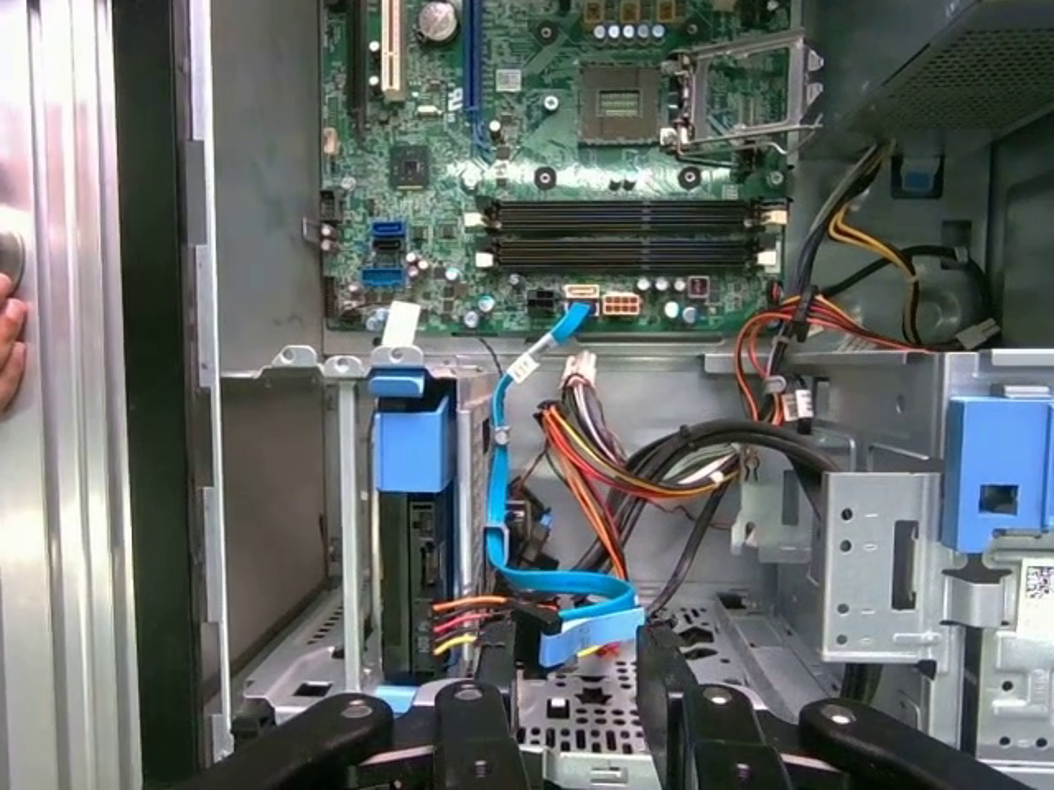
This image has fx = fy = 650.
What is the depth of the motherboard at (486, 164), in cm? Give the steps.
Real size ≈ 24.9 cm
Opposite edges: (321, 162), (785, 170)
Apparent size = √((785 − 321)² + (170 − 162)²) = 464 px
Distance = focal length × real size / apparent size = 650 × 24.9 / 464 = 34.9 cm
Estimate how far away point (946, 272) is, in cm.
34.6
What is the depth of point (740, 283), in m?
0.347
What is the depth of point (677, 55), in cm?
33.8
